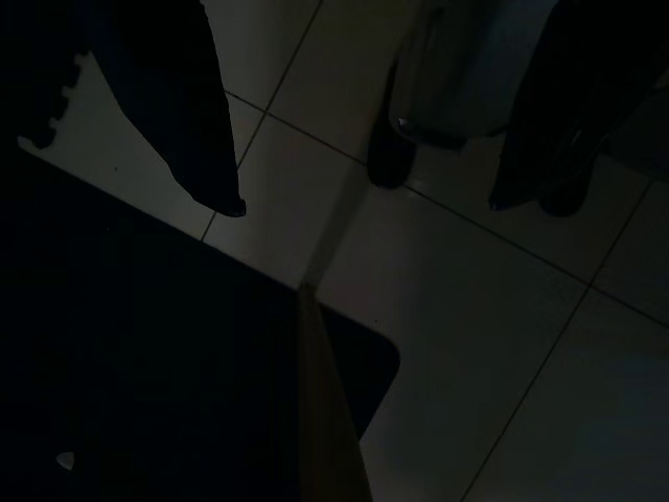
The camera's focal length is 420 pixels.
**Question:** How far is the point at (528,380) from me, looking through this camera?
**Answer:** approx. 0.671 meters

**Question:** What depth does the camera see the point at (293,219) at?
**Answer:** approx. 0.666 meters

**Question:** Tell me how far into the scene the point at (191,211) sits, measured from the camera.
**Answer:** approx. 0.677 meters

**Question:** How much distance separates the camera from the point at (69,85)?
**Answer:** approx. 0.667 meters

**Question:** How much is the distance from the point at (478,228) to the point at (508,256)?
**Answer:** approx. 0.066 meters

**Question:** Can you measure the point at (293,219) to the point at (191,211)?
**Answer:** approx. 0.168 meters

